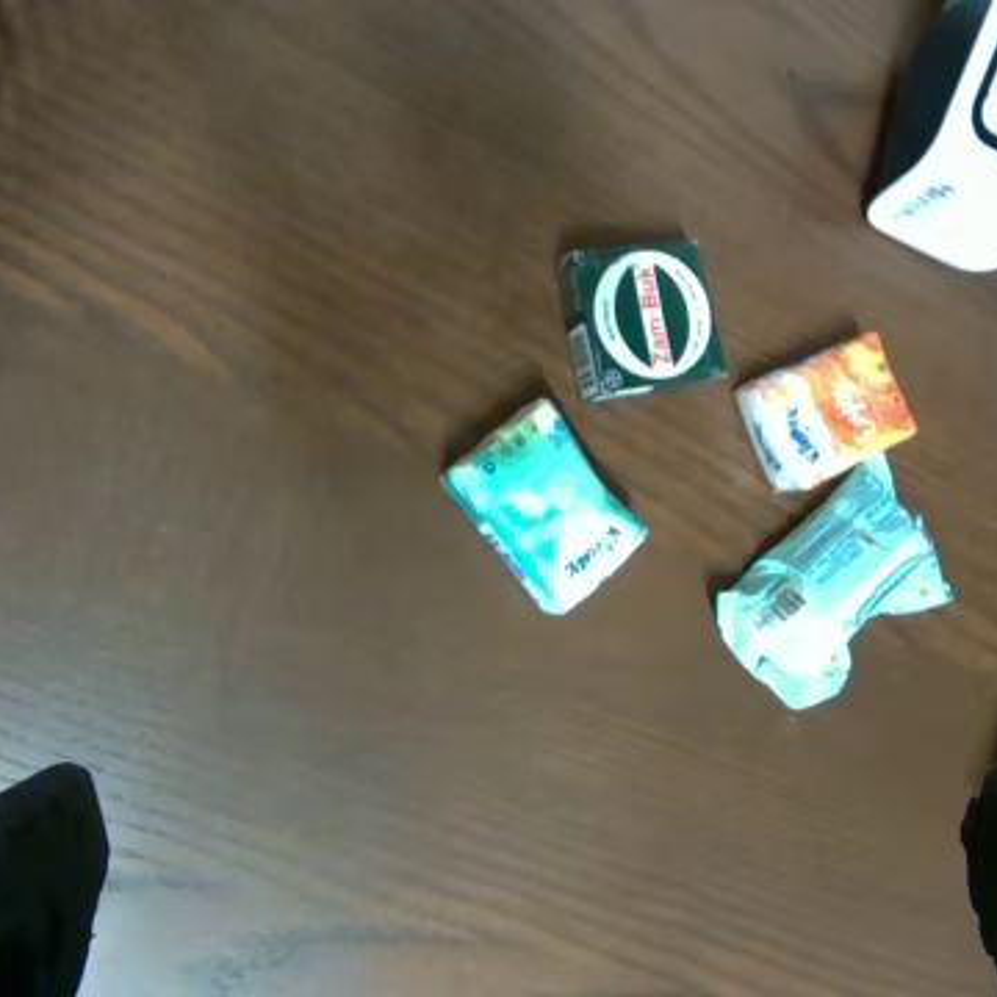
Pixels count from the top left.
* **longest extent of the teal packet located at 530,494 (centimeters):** 7.6
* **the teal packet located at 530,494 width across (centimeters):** 4.9
